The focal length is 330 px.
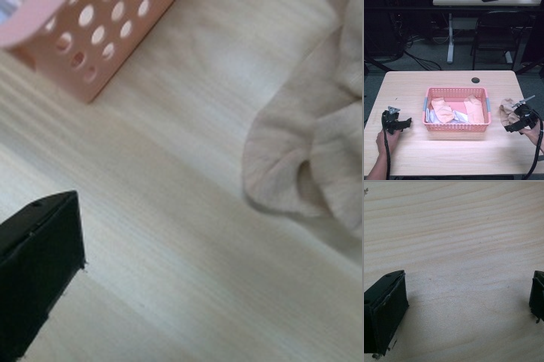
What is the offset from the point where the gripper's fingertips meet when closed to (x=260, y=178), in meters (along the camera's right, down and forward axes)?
(0.025, -0.008, 0.067)

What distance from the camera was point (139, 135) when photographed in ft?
0.62

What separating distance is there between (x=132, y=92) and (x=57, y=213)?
4.99 inches

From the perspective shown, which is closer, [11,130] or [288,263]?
[288,263]

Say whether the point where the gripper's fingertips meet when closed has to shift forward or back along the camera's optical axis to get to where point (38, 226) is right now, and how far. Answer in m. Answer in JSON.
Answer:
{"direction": "back", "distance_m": 0.037}

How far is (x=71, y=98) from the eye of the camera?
0.647 feet

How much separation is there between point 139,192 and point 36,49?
0.09 m

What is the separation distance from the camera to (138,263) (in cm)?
18.1

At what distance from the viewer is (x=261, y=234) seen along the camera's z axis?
6.87 inches

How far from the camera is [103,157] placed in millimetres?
191

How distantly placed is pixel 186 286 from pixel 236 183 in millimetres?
62

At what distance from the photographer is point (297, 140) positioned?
0.18 m

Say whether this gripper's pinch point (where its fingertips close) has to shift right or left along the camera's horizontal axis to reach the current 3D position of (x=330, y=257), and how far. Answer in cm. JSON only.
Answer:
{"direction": "right", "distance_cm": 6.1}

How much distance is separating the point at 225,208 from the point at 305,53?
0.332 ft

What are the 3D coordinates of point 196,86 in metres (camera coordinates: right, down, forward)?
(0.010, -0.054, 0.189)

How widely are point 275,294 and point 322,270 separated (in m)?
0.03

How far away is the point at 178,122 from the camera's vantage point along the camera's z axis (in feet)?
0.62

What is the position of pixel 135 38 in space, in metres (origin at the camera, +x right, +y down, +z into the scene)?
(-0.025, -0.079, 0.184)

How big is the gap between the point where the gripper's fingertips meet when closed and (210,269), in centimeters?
7.7

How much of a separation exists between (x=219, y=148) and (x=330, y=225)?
0.07 meters

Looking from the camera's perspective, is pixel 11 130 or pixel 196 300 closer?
pixel 196 300

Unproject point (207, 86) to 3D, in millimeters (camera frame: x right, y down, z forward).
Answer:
(16, -54, 188)

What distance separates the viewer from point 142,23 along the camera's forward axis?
181mm

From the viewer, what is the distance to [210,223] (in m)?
0.18

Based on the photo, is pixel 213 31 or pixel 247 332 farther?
pixel 213 31
